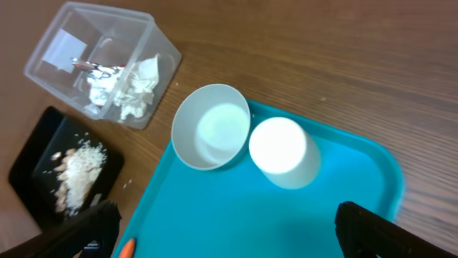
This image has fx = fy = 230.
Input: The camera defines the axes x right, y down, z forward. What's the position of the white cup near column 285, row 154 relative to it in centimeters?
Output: (5.5, 2.5, 21.9)
